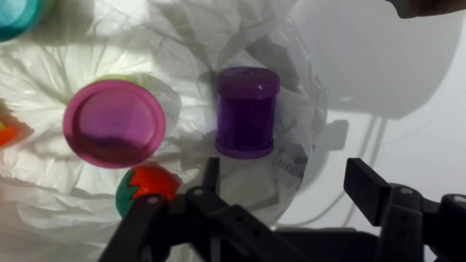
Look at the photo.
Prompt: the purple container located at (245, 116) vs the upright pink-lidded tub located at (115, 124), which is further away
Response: The purple container.

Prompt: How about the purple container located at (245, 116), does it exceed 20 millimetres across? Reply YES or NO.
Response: YES.

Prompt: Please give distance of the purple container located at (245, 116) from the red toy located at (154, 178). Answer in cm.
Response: 8.3 centimetres.

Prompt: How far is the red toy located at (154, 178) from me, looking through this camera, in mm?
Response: 201 millimetres.

